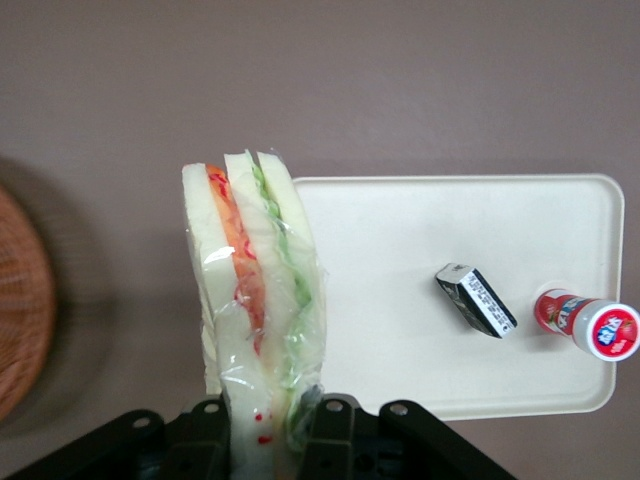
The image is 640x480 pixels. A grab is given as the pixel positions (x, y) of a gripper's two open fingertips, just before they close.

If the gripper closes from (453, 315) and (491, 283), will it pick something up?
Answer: Yes

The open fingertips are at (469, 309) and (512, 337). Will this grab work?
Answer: No

